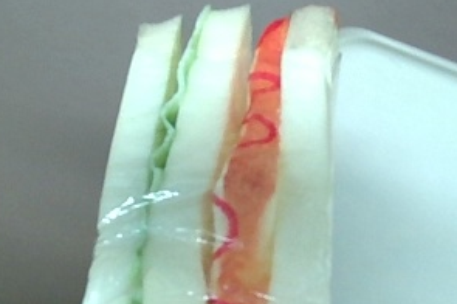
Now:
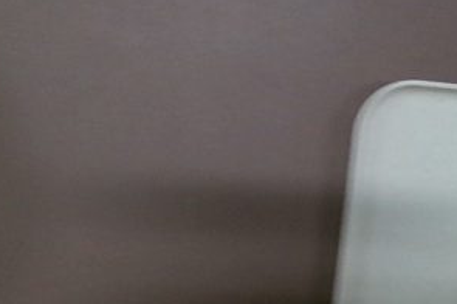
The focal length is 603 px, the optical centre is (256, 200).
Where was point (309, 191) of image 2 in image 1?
hidden
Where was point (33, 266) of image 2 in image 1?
out of view
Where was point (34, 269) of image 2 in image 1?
out of view
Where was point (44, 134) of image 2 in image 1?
out of view
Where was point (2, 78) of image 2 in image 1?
out of view
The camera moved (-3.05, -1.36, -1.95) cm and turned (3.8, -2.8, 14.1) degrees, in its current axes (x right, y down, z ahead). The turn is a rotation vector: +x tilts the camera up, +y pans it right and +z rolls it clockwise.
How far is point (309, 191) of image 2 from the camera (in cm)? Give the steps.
In image 1: hidden, so can't triangulate
Estimated depth ≈ 38.8 cm
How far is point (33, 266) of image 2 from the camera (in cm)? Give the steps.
In image 1: out of view, so can't triangulate
Estimated depth ≈ 39.6 cm
